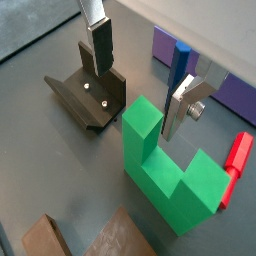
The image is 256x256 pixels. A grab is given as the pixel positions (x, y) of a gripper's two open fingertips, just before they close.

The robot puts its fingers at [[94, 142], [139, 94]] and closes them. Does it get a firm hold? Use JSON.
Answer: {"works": false, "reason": "misses"}

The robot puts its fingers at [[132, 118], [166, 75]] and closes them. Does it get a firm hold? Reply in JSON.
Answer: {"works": false, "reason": "finger_hits_object"}

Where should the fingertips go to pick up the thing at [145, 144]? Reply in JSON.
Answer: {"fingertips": [[129, 179], [173, 126]]}

